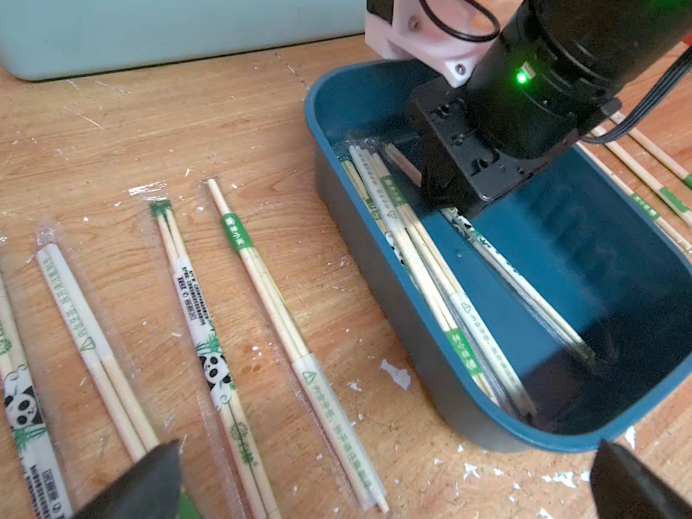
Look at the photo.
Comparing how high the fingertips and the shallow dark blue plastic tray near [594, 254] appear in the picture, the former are lower.
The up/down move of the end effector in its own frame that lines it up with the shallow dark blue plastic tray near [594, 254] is 5.1 centimeters down.
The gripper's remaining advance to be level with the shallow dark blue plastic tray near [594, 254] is 17.8 centimeters.
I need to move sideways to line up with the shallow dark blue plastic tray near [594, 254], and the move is 14.3 centimeters to the right.
